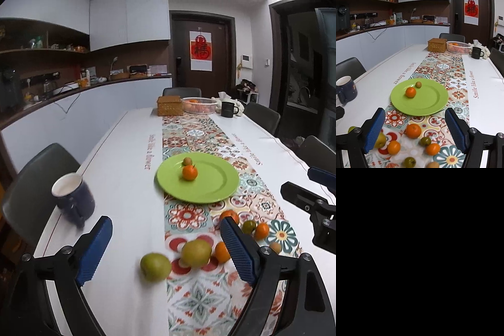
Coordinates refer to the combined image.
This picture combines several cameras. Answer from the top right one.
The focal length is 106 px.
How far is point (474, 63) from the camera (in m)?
0.728
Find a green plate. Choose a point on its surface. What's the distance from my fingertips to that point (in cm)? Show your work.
Where the fingertips would meet: pixel (415, 109), depth: about 12.9 cm
Green plate: pixel (430, 99), depth: about 39.3 cm
Forward = object depth - fingertip depth = 39.3 - 12.9 = 26.4 cm
Right of the fingertips: about 5.8 cm
Down from the fingertips: about 3.6 cm
Total distance = sqrt(forward^2 + right^2 + down^2) = sqrt(26.4^2 + 5.8^2 + 3.6^2) = 27.3 cm
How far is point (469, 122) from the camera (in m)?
0.293
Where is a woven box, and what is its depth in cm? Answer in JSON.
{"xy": [437, 45], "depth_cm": 91.1}
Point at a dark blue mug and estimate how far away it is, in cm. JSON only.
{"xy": [347, 89], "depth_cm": 36.3}
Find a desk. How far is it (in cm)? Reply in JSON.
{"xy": [490, 99], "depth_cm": 37.4}
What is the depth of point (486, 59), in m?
0.812
